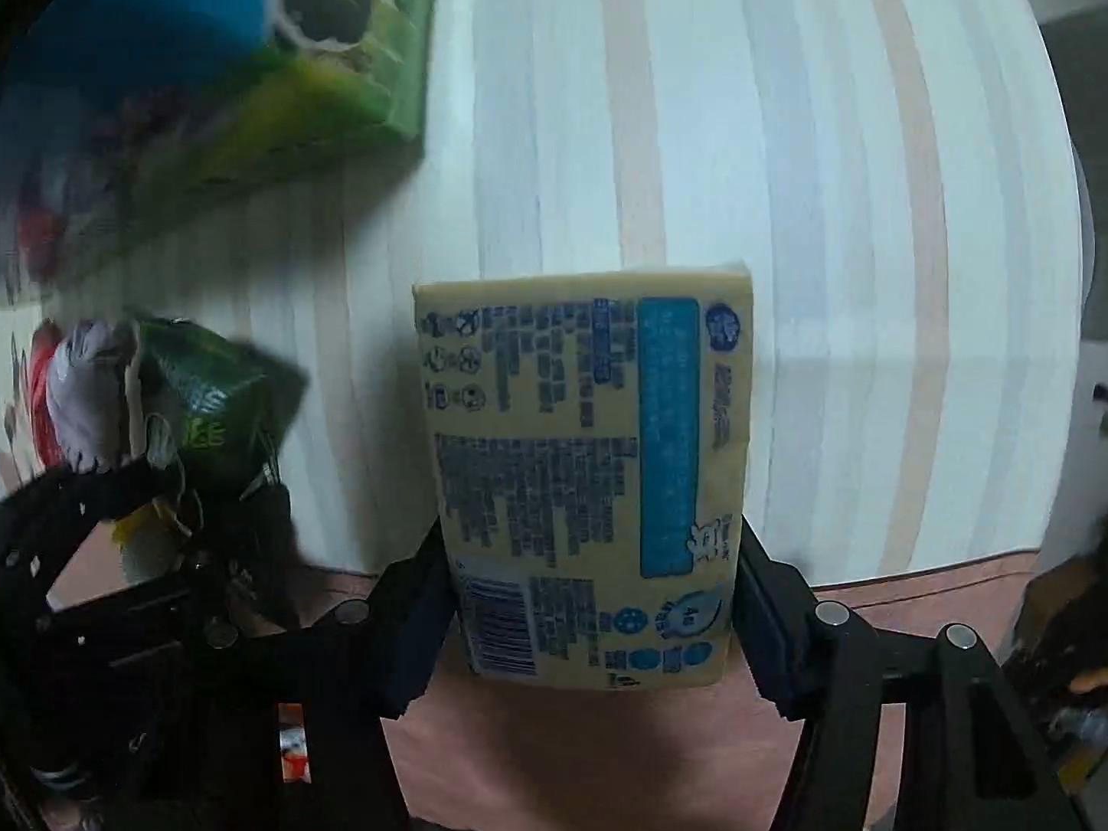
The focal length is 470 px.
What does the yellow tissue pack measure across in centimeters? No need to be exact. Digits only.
5
